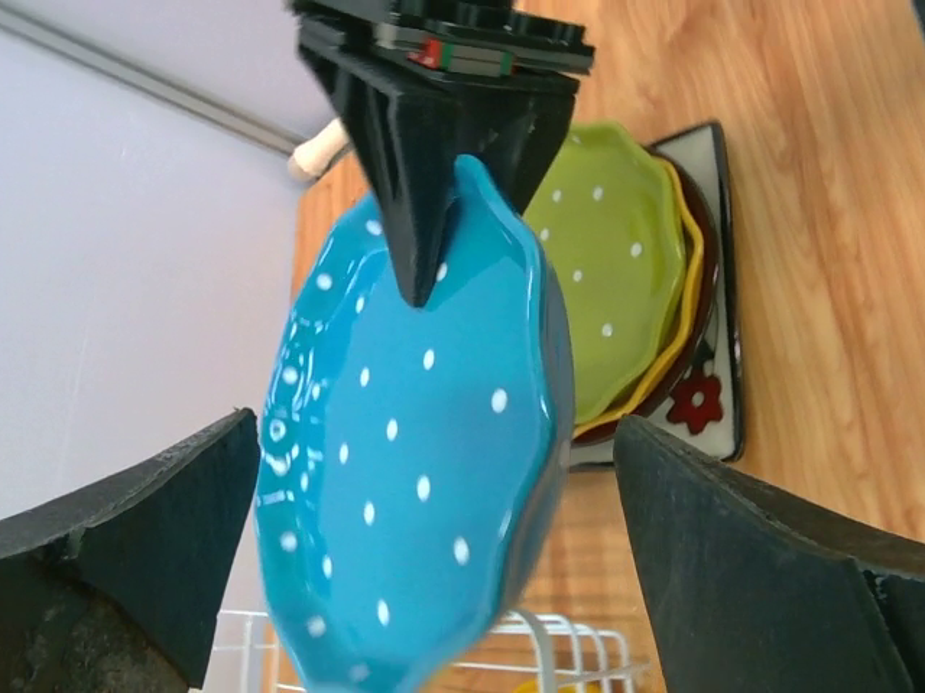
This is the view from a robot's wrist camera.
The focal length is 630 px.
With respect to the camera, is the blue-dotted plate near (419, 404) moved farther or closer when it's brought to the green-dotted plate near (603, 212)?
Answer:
farther
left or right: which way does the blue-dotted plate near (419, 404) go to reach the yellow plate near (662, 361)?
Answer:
right
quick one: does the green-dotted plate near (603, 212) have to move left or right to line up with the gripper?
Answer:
left
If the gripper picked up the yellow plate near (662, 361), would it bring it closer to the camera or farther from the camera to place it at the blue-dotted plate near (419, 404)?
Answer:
closer
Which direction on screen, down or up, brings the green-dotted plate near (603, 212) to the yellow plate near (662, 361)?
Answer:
down
